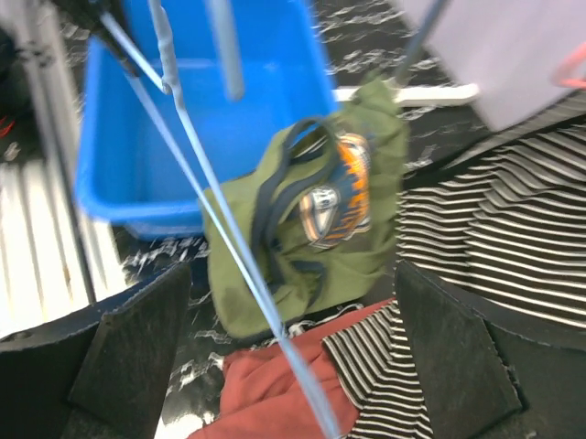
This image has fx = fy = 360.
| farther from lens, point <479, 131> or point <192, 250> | point <479, 131> |
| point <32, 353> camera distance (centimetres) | 6.0 |
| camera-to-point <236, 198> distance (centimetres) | 36.4 |
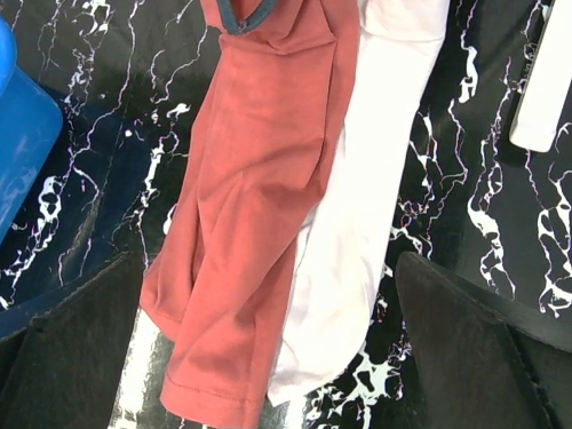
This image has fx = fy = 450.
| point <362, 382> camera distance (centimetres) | 36.2 |
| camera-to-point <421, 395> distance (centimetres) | 35.6 |
